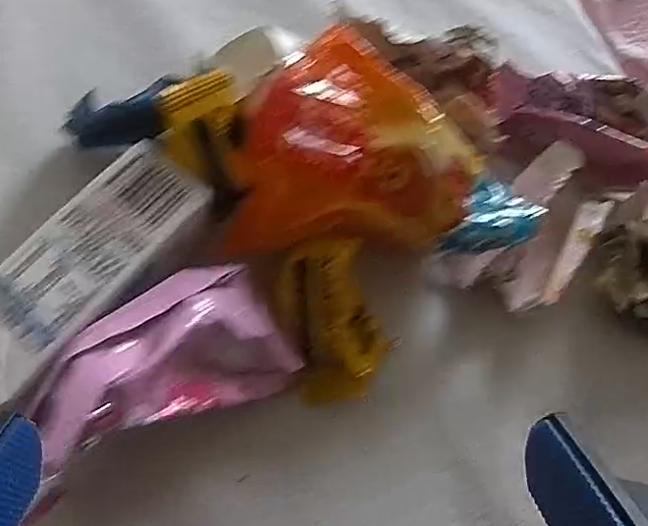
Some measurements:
Is it more than 60 centimeters from the camera to point <461, 131>? no
What's the range from the camera to point <261, 226>? I need it in cm. 24.0
What distance separates point <135, 207> from the camera? I need it in cm. 21.4
Tell me if point <174, 400> is beyond 10 centimeters from the camera. yes
I'm wondering how far point <174, 400> is from point <383, 232>. I need it in cm. 11.0
the depth at point <383, 232>? I need it in cm. 25.1
Compute the depth of point <63, 150> in camera coordinates. I need it in cm. 27.2
